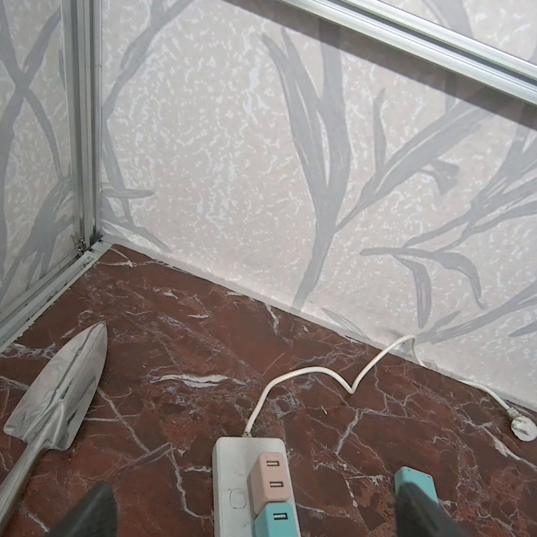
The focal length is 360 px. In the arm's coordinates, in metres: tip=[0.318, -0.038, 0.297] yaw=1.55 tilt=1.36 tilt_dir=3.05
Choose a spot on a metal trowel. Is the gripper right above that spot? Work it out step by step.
Metal trowel: pixel (45, 420)
Going straight down, the gripper lands: below the picture
Offset right in the picture ≈ -0.137 m
Offset up in the picture ≈ 0.167 m
Picture right, in the arm's axes = (cos(yaw), sin(yaw)) = (cos(1.55), sin(1.55)) = (0.021, 1.000)
Picture up, in the arm's axes = (-sin(yaw), cos(yaw)) = (-1.000, 0.021)
Move = offset right * picture right + offset up * picture up = -0.137 * (0.021, 1.000) + 0.167 * (-1.000, 0.021) = (-0.170, -0.133) m
Target = tip + move = (0.318, -0.038) + (-0.170, -0.133) = (0.148, -0.171) m
Length of the move = sqrt((-0.170)^2 + (-0.133)^2) = 0.216 m
Lined up (within 0.02 m)? 0.216 >= 0.02, so no
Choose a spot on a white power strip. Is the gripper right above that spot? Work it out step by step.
White power strip: pixel (234, 456)
Going straight down, the gripper lands: below the picture
Offset right in the picture ≈ 0.057 m
Offset up in the picture ≈ 0.153 m
Picture right, in the arm's axes = (cos(yaw), sin(yaw)) = (cos(1.55), sin(1.55)) = (0.021, 1.000)
Picture up, in the arm's axes = (-sin(yaw), cos(yaw)) = (-1.000, 0.021)
Move = offset right * picture right + offset up * picture up = 0.057 * (0.021, 1.000) + 0.153 * (-1.000, 0.021) = (-0.152, 0.060) m
Target = tip + move = (0.318, -0.038) + (-0.152, 0.060) = (0.166, 0.022) m
Length of the move = sqrt((-0.152)^2 + 0.060^2) = 0.163 m
Lined up (within 0.02 m)? 0.163 >= 0.02, so no
